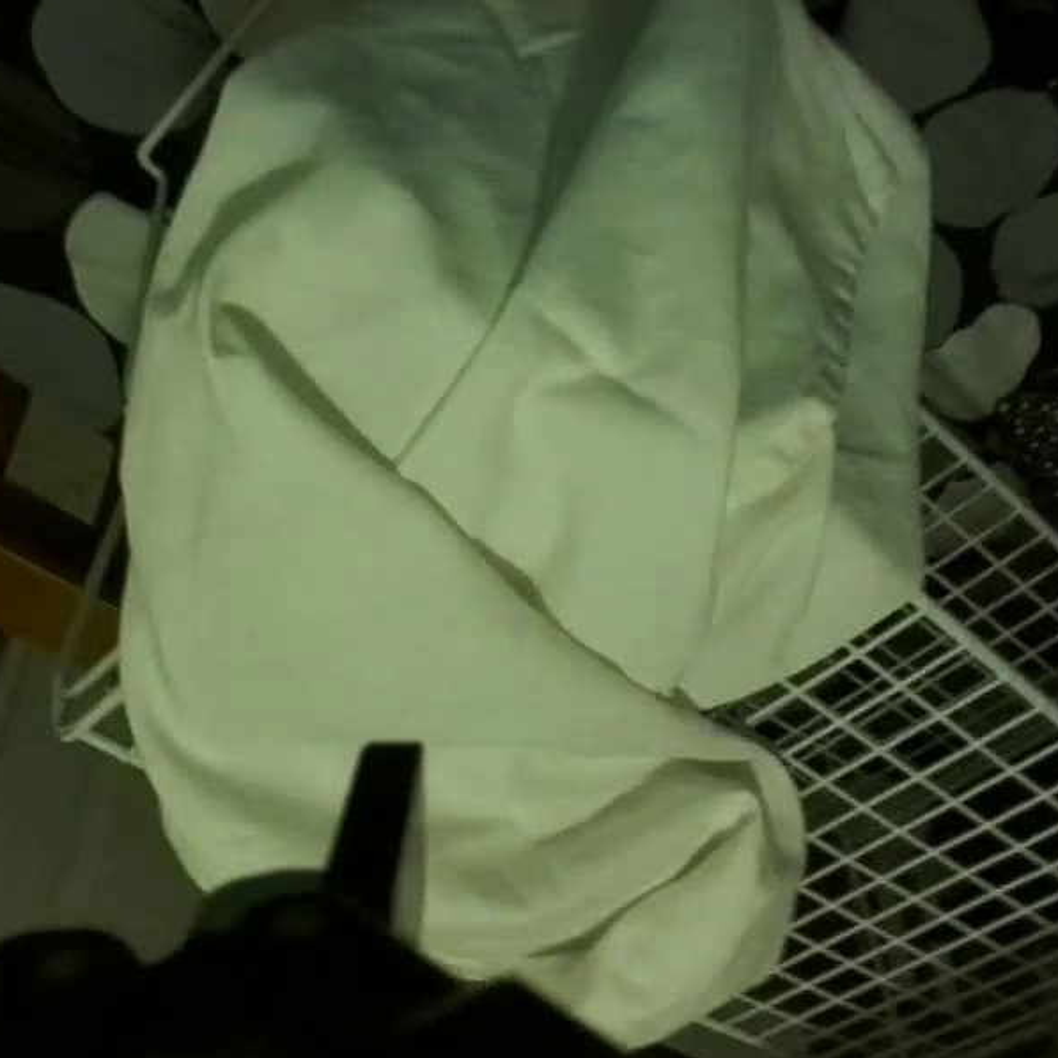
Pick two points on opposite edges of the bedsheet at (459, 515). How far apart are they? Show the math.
True span ≈ 25.3 cm
Edges: (123, 507), (921, 528)
Span in pixels = √((921 − 123)² + (528 − 507)²) = 798 px
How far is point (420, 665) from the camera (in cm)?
36.1
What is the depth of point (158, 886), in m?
1.689
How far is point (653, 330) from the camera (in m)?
0.362
